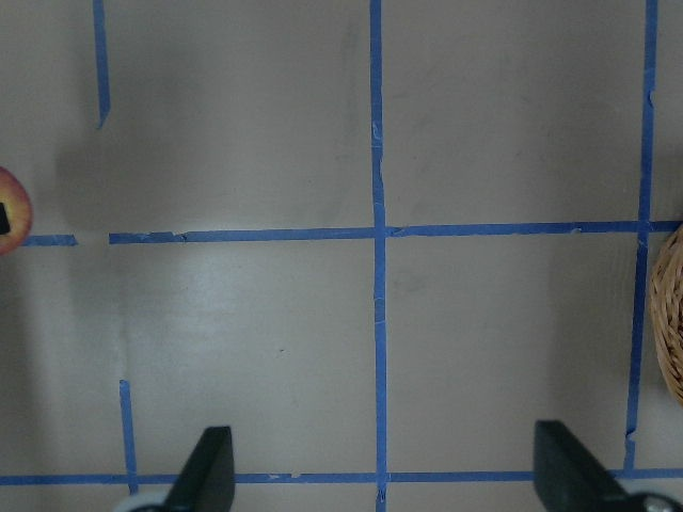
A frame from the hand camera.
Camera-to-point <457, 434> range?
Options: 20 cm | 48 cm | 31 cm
48 cm
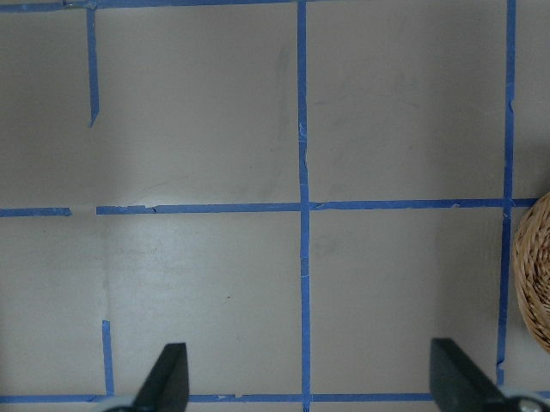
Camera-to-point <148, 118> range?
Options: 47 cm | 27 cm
47 cm
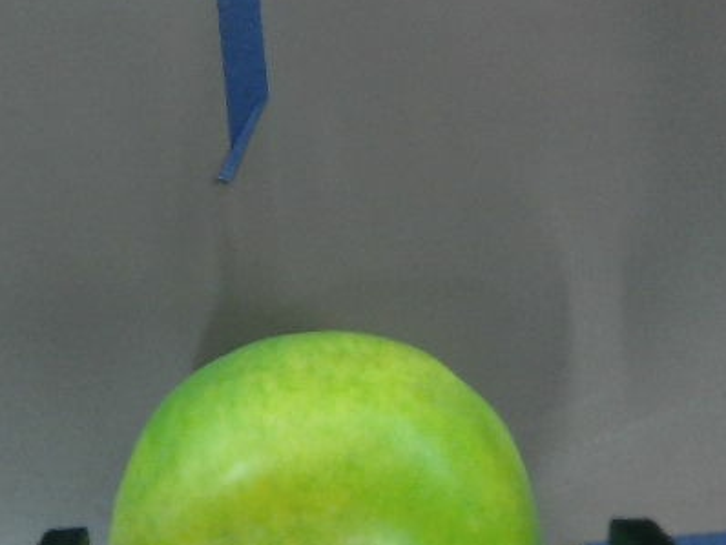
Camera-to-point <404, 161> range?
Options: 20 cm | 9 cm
20 cm
